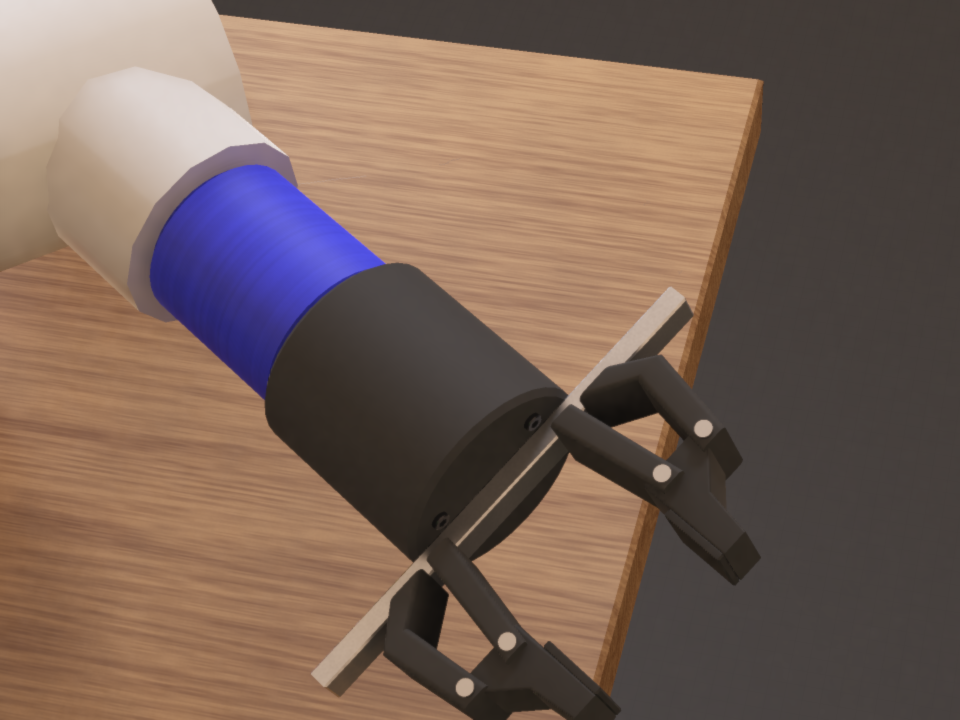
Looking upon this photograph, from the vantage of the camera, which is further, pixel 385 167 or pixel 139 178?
pixel 385 167

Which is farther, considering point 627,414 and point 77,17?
point 77,17

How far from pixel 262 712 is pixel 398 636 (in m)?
0.152

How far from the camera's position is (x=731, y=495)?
1677mm

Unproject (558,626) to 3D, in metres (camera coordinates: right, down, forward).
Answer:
(0.025, 0.084, 0.720)

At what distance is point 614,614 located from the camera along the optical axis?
28.49 inches

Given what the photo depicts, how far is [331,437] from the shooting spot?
58.0cm

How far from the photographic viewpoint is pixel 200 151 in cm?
61.9

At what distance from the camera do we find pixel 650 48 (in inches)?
81.16

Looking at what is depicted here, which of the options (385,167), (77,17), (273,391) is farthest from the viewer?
(385,167)

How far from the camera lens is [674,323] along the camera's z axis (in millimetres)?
587

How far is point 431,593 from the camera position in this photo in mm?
577

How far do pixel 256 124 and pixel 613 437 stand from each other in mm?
379

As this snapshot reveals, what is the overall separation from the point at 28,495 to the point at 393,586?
0.768 feet

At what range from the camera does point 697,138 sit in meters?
0.887

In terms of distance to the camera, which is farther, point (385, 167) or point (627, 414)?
point (385, 167)

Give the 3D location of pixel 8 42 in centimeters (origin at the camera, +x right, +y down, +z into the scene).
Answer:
(-13.1, -8.8, 63.4)

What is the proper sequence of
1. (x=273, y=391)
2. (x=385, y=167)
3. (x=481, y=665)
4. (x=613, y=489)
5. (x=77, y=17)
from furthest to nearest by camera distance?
(x=385, y=167)
(x=613, y=489)
(x=77, y=17)
(x=273, y=391)
(x=481, y=665)

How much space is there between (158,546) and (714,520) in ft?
0.847

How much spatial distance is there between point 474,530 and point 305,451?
0.165 feet

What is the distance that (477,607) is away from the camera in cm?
55.8

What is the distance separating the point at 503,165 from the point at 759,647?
77.0 centimetres

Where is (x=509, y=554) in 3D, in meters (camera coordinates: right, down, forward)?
(0.010, 0.063, 0.742)
